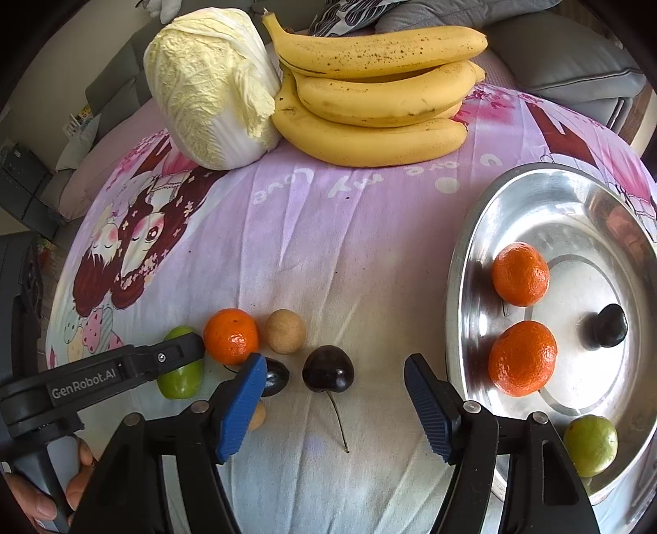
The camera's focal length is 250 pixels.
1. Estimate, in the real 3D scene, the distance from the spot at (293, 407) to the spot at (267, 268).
9.7cm
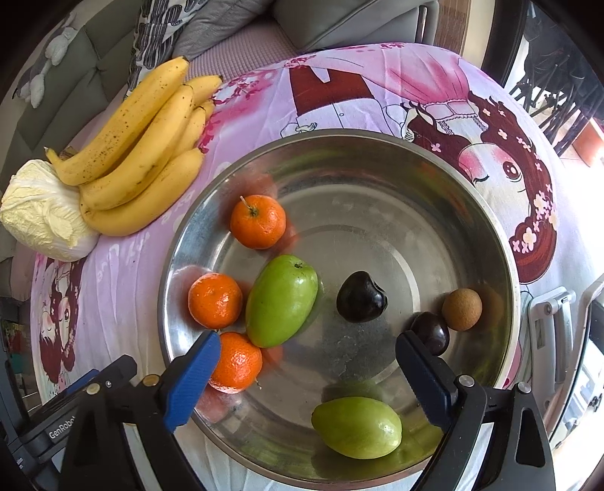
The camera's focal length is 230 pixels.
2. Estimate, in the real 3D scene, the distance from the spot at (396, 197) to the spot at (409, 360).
11.2cm
